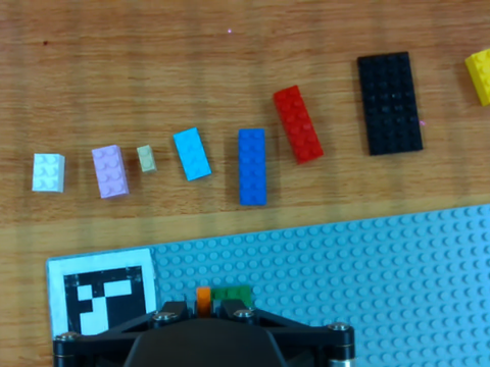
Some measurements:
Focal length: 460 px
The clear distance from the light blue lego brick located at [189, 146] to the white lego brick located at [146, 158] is 15 millimetres.
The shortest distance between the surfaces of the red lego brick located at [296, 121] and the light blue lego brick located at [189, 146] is 52 millimetres.
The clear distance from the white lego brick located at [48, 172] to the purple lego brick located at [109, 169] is 20 millimetres.
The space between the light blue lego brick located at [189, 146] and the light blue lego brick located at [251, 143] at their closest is 19 millimetres.
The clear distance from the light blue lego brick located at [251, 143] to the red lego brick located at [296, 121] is 12 millimetres.
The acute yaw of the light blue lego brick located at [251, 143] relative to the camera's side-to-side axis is 90°.
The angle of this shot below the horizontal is 84°.
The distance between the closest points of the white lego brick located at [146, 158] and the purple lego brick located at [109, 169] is 10 millimetres.
